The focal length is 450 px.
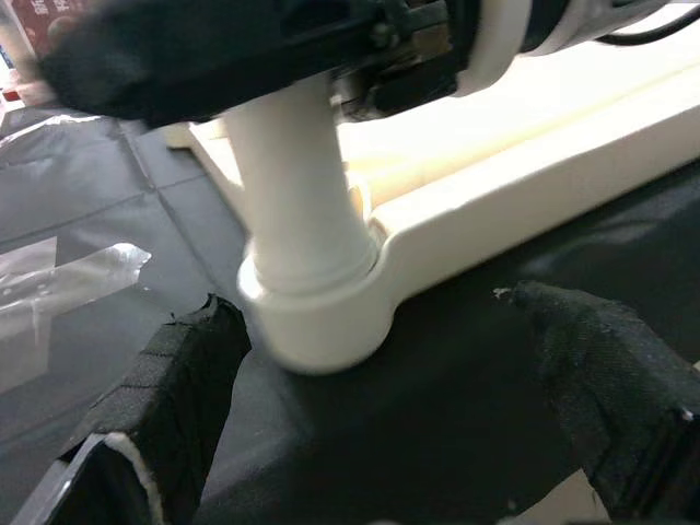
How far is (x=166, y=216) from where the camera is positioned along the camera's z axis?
0.31 meters

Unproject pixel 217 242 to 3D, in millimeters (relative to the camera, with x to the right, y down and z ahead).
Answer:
(-82, -16, 271)

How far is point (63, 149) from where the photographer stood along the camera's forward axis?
48.6 cm

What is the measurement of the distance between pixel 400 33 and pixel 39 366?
0.681 feet

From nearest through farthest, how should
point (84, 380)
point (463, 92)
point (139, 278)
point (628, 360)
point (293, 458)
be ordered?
point (628, 360) < point (463, 92) < point (293, 458) < point (84, 380) < point (139, 278)

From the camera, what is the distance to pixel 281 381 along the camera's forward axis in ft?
0.56

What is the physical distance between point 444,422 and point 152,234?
22.4 centimetres

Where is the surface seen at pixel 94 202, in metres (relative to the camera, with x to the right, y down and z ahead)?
(-0.204, -0.052, 0.351)

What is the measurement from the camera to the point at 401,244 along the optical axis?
164mm

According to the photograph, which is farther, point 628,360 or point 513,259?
point 513,259

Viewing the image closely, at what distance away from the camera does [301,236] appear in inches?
5.60

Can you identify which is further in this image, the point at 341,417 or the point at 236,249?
the point at 236,249

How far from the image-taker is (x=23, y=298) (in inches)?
9.85

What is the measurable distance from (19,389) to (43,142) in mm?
446

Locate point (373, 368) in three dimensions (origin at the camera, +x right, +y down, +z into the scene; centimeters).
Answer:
(0.8, 3.8, 17.1)

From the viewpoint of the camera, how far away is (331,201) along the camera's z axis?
0.458 ft

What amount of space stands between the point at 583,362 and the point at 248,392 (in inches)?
4.95

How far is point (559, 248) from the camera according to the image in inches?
8.17

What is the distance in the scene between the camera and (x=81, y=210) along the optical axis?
34.3cm

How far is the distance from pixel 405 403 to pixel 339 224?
0.224 feet

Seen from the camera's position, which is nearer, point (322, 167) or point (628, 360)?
point (628, 360)

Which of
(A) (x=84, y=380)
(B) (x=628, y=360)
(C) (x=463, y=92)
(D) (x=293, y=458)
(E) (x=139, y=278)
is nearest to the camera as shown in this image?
(B) (x=628, y=360)

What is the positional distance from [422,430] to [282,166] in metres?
0.10
